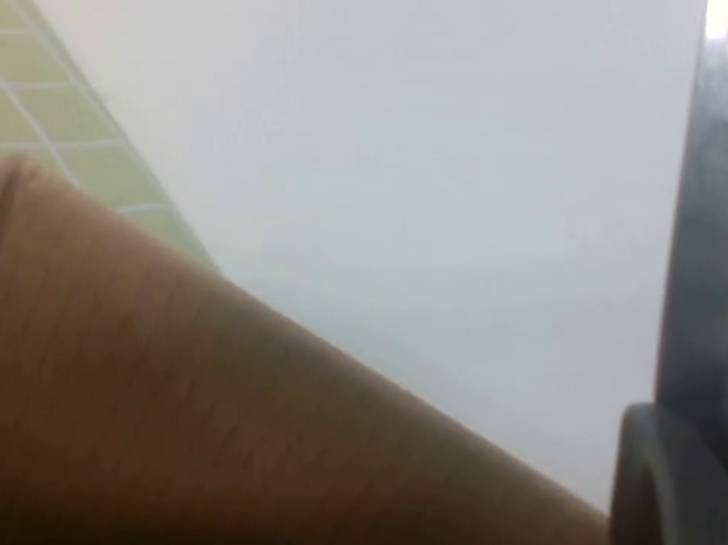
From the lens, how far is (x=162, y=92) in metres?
0.53

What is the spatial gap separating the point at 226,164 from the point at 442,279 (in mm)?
161

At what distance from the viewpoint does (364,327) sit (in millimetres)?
420

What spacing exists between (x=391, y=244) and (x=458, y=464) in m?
0.24

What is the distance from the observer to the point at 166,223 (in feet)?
1.66

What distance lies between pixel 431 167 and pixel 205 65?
0.17 meters

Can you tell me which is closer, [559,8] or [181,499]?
[181,499]

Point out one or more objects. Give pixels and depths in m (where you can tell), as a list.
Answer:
- box wall (174, 426): 0.201 m
- blade (722, 229)

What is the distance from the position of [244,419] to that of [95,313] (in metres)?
0.04

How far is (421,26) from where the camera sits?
1.364ft

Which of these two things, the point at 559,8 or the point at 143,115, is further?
the point at 143,115

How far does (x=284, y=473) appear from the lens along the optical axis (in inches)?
7.72

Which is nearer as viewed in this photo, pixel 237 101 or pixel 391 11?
pixel 391 11

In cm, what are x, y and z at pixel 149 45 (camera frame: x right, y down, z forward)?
(-12.3, -13.1, 53.9)

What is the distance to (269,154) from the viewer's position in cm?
47.2

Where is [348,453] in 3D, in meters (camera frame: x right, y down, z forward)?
(-0.003, 0.038, 0.189)

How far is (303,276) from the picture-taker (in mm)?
451

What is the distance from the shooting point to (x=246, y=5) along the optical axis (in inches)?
19.23
